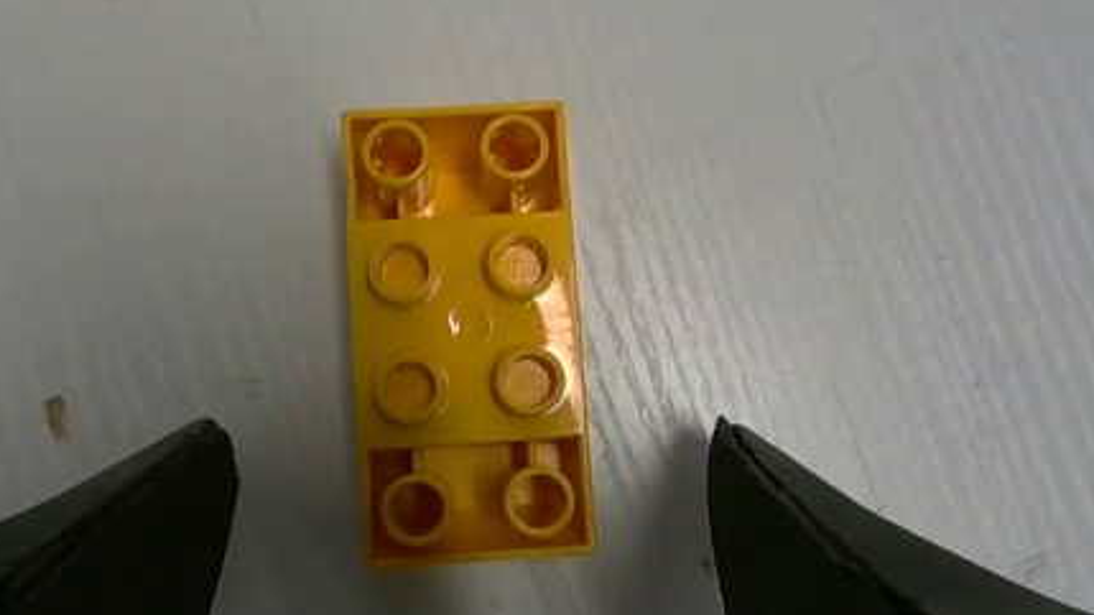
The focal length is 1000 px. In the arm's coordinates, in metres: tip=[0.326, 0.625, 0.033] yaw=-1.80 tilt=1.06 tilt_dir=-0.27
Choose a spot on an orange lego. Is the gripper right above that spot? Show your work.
Orange lego: pixel (462, 256)
Spot straight below the gripper: (468, 447)
Gap right in the picture ≈ -0.002 m
Gap up in the picture ≈ 0.025 m
Picture right, in the arm's axes = (cos(yaw), sin(yaw)) = (cos(-1.80), sin(-1.80)) = (-0.227, -0.974)
Picture up, in the arm's axes = (-sin(yaw), cos(yaw)) = (0.974, -0.227)
Move = gap right * picture right + gap up * picture up = -0.002 * (-0.227, -0.974) + 0.025 * (0.974, -0.227) = (0.025, -0.004) m
Goal = tip + move = (0.326, 0.625) + (0.025, -0.004) = (0.351, 0.621) m
Distance to move = sqrt(0.025^2 + (-0.004)^2) = 0.025 m
Lined up (within 0.02 m)? 0.025 >= 0.02, so no
